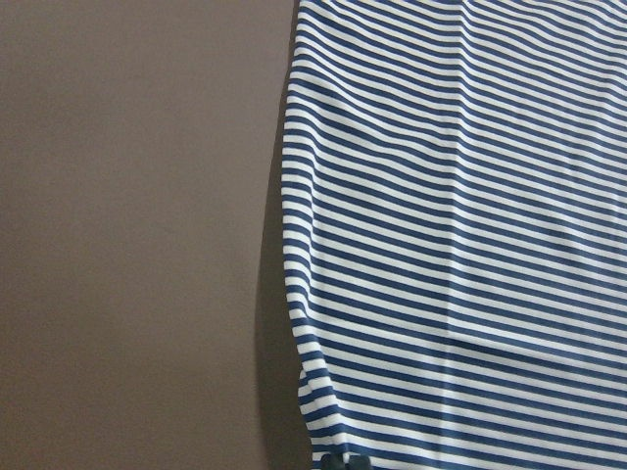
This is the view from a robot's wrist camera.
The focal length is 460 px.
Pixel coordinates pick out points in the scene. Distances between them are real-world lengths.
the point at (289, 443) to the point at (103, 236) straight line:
10.8 cm
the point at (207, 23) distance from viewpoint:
20.6 cm
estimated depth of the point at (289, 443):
17.7 cm
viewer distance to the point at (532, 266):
22.4 cm
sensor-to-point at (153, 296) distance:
17.7 cm
